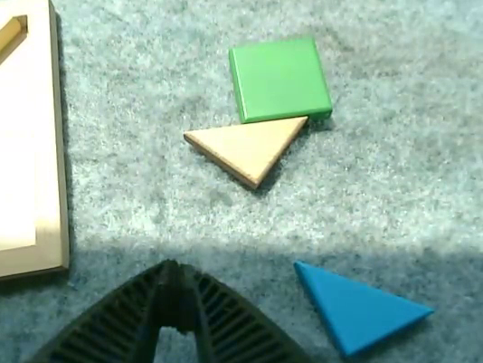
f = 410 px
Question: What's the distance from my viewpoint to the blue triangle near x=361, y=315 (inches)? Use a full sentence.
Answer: The blue triangle near x=361, y=315 lies at roughly 5 inches from the camera.

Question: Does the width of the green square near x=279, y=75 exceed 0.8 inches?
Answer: Yes.

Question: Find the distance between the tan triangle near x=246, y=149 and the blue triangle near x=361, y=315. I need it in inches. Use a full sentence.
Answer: The 3D distance between the tan triangle near x=246, y=149 and the blue triangle near x=361, y=315 comes to 3 inches.

